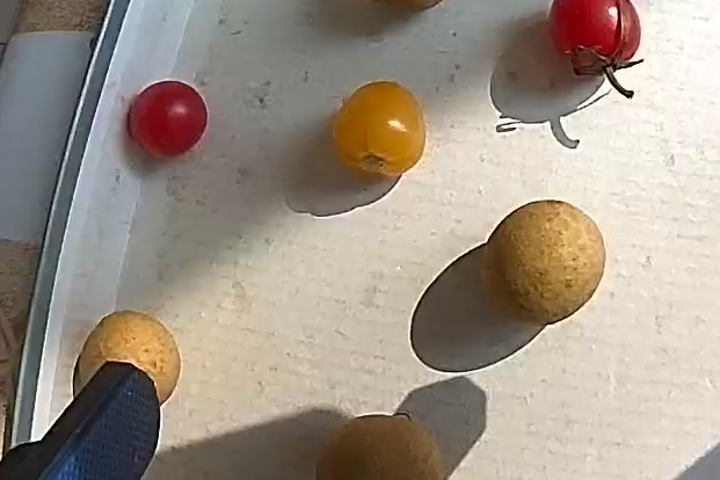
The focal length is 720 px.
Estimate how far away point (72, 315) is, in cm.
15.5
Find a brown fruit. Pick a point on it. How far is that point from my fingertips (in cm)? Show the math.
Where the fingertips would meet: at (449, 348), depth: about 13.1 cm
Brown fruit: at (544, 257), depth: about 14.2 cm
Forward = object depth - fingertip depth = 14.2 - 13.1 = 1.1 cm
Right of the fingertips: about 1.9 cm
Down from the fingertips: about -1.6 cm
Total distance = sqrt(forward^2 + right^2 + down^2) = sqrt(1.1^2 + 1.9^2 + (-1.6)^2) = 2.7 cm
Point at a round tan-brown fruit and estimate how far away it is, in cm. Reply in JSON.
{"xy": [383, 466], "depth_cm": 13.5}
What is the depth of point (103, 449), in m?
0.09
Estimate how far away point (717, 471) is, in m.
0.15
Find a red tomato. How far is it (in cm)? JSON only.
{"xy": [169, 110], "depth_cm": 17.1}
